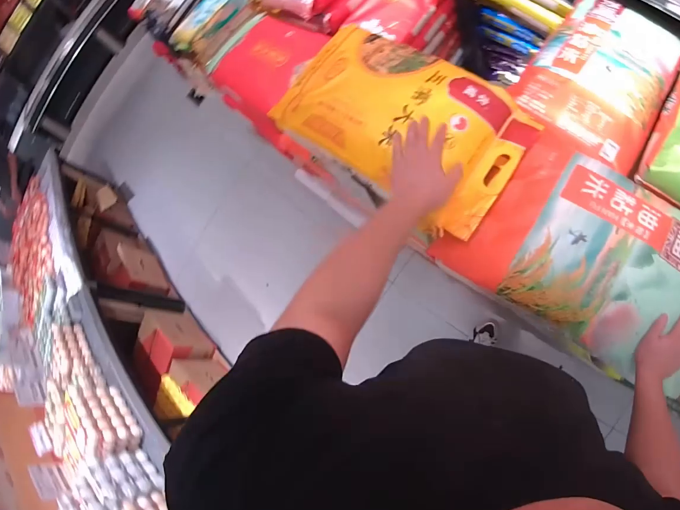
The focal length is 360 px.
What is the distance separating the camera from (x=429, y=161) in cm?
58.9

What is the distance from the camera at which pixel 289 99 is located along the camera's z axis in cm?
75.5

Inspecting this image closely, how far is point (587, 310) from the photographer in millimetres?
531

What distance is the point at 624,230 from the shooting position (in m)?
0.497

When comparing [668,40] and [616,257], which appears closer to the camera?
[616,257]

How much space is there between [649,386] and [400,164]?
1.895 ft

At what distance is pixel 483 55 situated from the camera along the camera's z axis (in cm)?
151.0

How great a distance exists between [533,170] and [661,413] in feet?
1.721

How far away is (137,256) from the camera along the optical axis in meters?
2.287

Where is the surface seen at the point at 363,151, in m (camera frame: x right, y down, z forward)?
(0.039, -0.188, 0.647)

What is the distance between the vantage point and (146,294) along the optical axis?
2.139 m

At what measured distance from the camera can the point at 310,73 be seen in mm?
741

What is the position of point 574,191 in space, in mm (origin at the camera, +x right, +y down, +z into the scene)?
(432, -116, 566)

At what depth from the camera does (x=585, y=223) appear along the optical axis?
1.782 feet

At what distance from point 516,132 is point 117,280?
2297mm

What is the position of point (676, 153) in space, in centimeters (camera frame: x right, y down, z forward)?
(64.5, -19.5, 46.1)

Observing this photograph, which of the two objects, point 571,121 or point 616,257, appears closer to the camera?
point 616,257

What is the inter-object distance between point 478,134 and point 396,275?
1.228m

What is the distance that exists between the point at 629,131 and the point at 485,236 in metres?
0.457

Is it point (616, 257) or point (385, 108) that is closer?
point (616, 257)

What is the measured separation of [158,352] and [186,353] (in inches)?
6.63
